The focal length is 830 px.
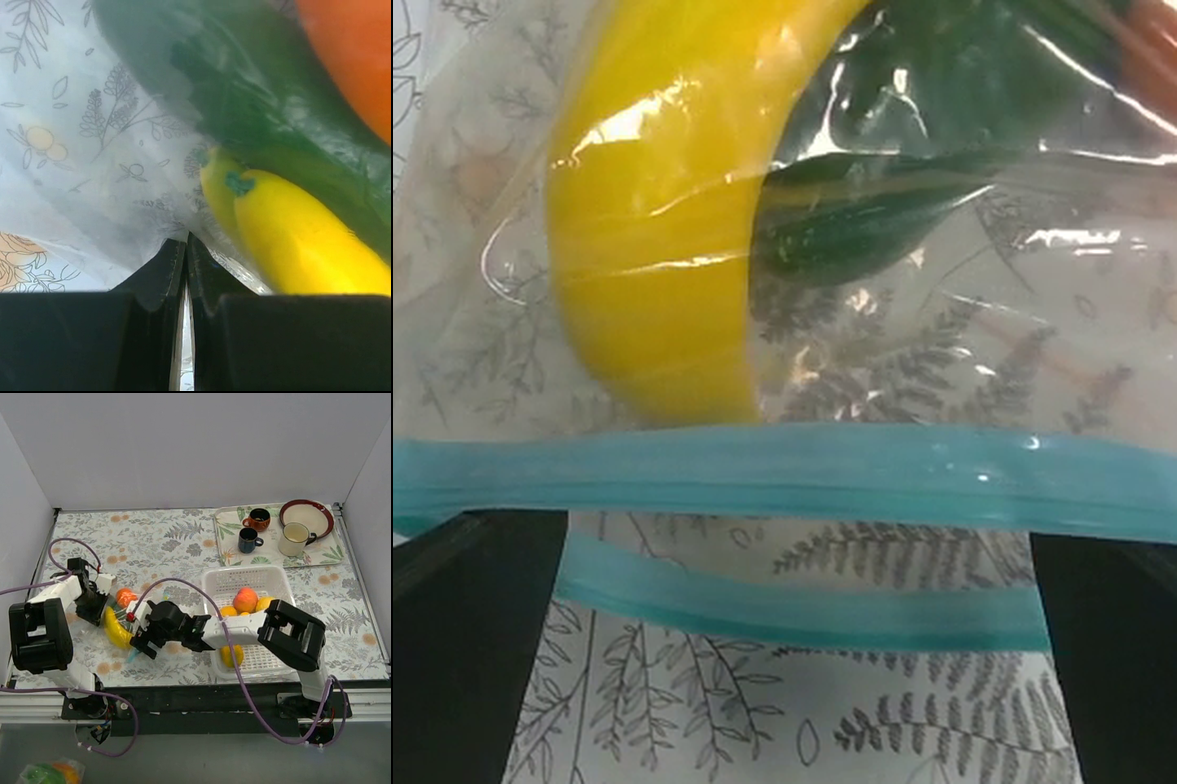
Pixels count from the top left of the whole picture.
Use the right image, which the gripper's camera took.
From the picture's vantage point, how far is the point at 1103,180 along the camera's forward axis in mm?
192

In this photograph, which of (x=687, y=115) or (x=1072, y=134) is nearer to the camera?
(x=687, y=115)

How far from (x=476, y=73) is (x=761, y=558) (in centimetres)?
13.2

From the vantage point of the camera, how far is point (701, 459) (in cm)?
13.8

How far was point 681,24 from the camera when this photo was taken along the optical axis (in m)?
0.139

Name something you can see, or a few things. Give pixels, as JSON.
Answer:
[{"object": "pale blue zip strip", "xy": [825, 475]}]

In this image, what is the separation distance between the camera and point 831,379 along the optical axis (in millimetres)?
184

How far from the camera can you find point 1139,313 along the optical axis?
0.626 feet

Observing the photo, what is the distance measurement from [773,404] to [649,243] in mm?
52

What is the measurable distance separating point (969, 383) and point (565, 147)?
99 millimetres

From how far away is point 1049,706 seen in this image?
0.180 metres

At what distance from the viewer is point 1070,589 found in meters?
0.126

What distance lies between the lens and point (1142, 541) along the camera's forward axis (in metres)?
0.109

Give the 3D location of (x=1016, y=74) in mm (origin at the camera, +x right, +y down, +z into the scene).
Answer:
(53, -73, 188)

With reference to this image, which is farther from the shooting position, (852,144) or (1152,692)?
(852,144)

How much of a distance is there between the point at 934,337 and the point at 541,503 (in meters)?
0.094

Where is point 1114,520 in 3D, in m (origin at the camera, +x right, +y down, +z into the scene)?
(0.047, 0.019, 0.118)

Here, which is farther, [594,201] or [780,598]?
[780,598]
